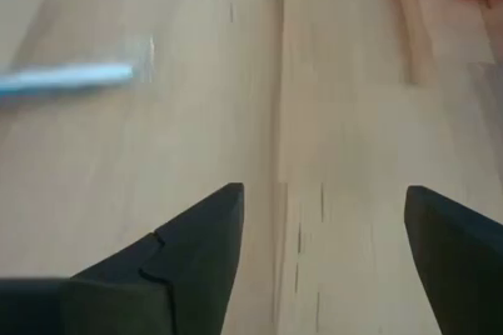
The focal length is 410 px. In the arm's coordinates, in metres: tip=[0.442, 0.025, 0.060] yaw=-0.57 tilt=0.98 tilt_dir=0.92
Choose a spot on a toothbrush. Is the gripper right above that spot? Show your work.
Toothbrush: at (23, 84)
Going straight down, the gripper lands at: (300, 274)
Offset right in the image ≈ -0.132 m
Offset up in the image ≈ 0.078 m
Image right, in the arm's axes = (cos(yaw), sin(yaw)) = (cos(-0.57), sin(-0.57)) = (0.842, -0.540)
Image up, in the arm's axes = (-sin(yaw), cos(yaw)) = (0.540, 0.842)
Move = offset right · image right + offset up · image up = -0.132 · (0.842, -0.540) + 0.078 · (0.540, 0.842) = (-0.069, 0.137) m
Goal = tip + move = (0.442, 0.025) + (-0.069, 0.137) = (0.373, 0.162) m
Distance to move = √((-0.069)² + 0.137²) = 0.153 m
Lined up (within 0.02 m)? 0.153 ≥ 0.02, so no
